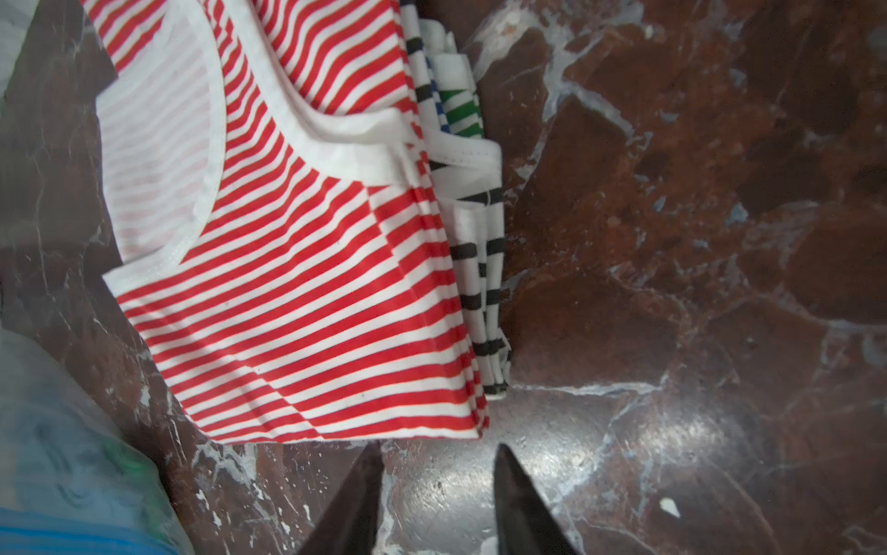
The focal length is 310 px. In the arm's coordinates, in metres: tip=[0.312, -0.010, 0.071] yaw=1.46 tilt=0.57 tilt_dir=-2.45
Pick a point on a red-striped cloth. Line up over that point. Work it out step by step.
Red-striped cloth: pixel (282, 286)
Going straight down, the gripper lands at: (461, 420)
Error right in the picture: about -0.097 m
Error up in the picture: about 0.042 m
Picture right, in the arm's axes = (cos(yaw), sin(yaw)) = (cos(1.46), sin(1.46)) = (0.111, 0.994)
Picture up, in the arm's axes = (-sin(yaw), cos(yaw)) = (-0.994, 0.111)
Move = error right * picture right + error up * picture up = -0.097 * (0.111, 0.994) + 0.042 * (-0.994, 0.111) = (-0.053, -0.092) m
Goal = tip + move = (0.312, -0.010) + (-0.053, -0.092) = (0.259, -0.102) m
Distance to move = sqrt((-0.053)^2 + (-0.092)^2) = 0.106 m
Lined up before moving (within 0.02 m)? 0.106 >= 0.02, so no
